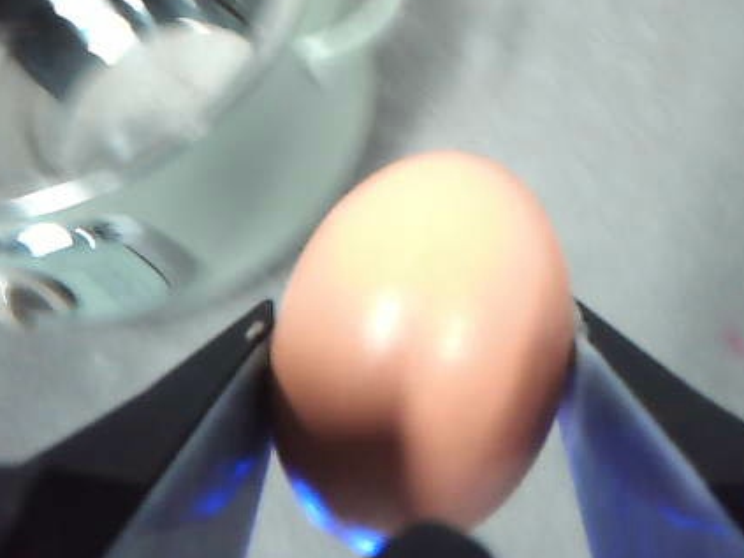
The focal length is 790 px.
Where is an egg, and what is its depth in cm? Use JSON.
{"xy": [423, 340], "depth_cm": 9.5}
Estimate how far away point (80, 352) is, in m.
0.41
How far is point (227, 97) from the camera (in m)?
0.31
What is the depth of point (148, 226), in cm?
32.0
